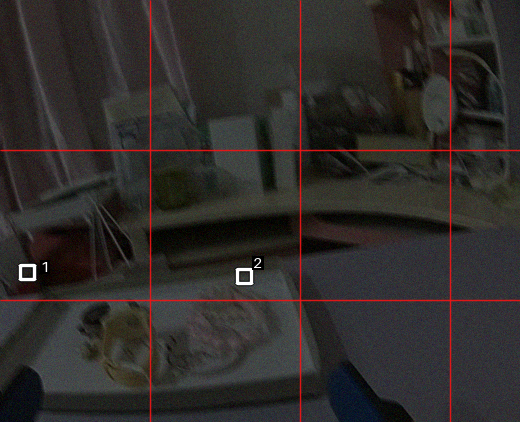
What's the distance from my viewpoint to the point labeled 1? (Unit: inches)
About 24.4 inches
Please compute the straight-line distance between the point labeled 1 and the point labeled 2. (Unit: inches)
About 21.3 inches
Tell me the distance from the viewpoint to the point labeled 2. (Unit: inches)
About 15.3 inches
